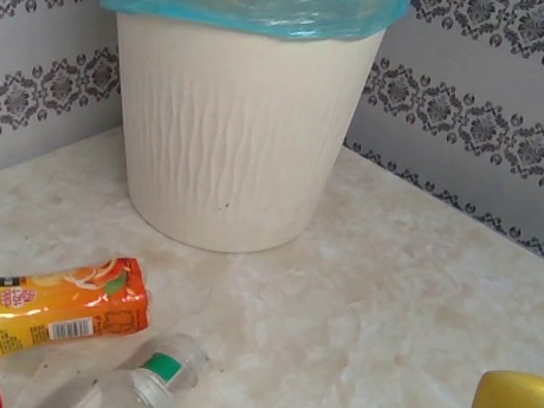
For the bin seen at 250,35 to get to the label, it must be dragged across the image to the left.
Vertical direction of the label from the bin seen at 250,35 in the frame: down
